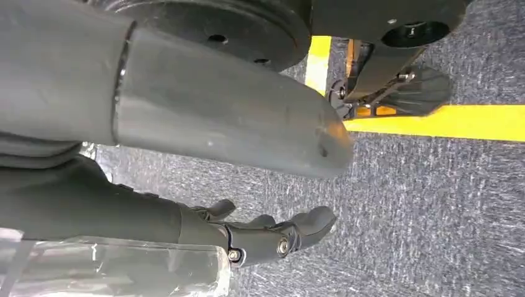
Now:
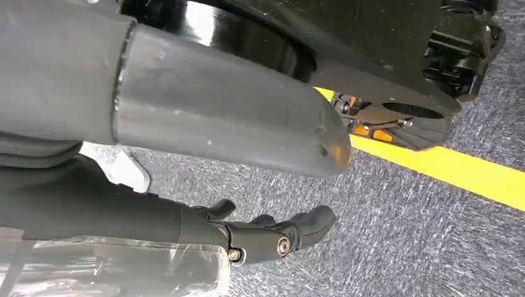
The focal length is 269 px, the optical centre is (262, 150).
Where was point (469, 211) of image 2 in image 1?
[498, 160]
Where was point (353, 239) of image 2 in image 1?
[386, 225]
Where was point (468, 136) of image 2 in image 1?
[471, 87]
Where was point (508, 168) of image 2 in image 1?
[522, 106]
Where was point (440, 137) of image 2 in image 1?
[444, 96]
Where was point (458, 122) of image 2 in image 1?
[457, 77]
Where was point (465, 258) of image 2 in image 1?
[511, 210]
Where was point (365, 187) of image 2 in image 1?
[383, 167]
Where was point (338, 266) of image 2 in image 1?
[379, 257]
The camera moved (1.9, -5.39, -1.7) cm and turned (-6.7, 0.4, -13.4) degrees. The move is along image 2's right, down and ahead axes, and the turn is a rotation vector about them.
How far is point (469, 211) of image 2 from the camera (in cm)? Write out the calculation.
Match in image 1: (498, 160)
Lens distortion: small
Corrected for the turn = (498, 160) rotated by (6.7, -0.4, 13.4) degrees = (488, 182)
Parallax in y = 182 - 211 = -29 px
Pixels from centre = 182 - 150 = 32 px
Depth = (focal length * move down - pixels from centre * move ahead) / parallax = (269 * (-5.39) - 32 * (-1.7)) / (-29) = (-1449.91 - (-54.4)) / (-29) = -1395.51 / (-29) = 48.1 cm
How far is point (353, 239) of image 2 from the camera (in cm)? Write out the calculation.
Match in image 1: (386, 225)
Lens distortion: small
Corrected for the turn = (386, 225) rotated by (6.7, -0.4, 13.4) degrees = (364, 217)
Parallax in y = 217 - 239 = -22 px
Pixels from centre = 217 - 150 = 67 px
Depth = (focal length * move down - pixels from centre * move ahead) / parallax = (269 * (-5.39) - 67 * (-1.7)) / (-22) = (-1449.91 - (-113.9)) / (-22) = -1336.01 / (-22) = 60.7 cm
